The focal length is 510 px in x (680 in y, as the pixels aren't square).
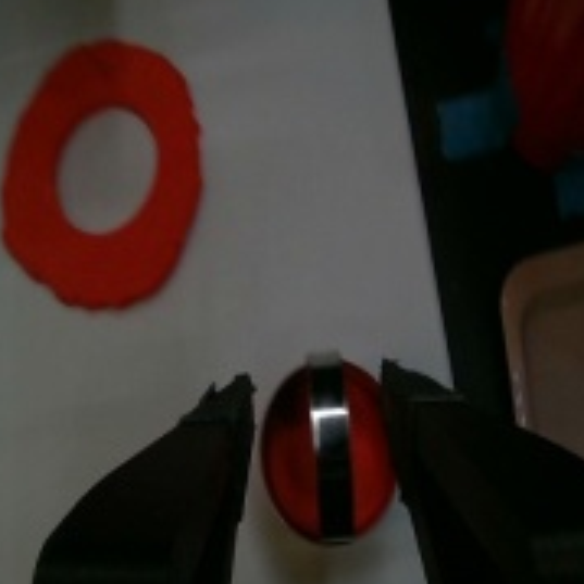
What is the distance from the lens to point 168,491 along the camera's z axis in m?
0.086

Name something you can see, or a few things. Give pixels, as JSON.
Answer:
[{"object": "metal cookie cutter", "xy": [321, 458]}, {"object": "excess", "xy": [109, 171]}]

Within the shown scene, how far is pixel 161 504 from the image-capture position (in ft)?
0.268

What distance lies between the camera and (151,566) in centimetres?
7.0

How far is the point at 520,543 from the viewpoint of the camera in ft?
0.236

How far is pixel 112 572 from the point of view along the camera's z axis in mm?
70
